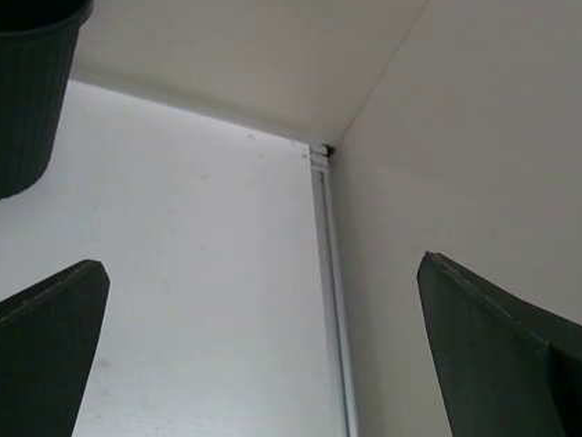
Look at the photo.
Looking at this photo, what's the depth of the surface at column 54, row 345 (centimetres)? 11.5 cm
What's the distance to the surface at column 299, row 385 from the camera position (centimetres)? 68.6 cm
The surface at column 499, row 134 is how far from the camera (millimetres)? 595 mm
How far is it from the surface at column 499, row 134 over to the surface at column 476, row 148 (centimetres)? 3.6 cm
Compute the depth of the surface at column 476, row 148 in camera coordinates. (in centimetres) 62.5 cm
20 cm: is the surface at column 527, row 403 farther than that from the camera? no
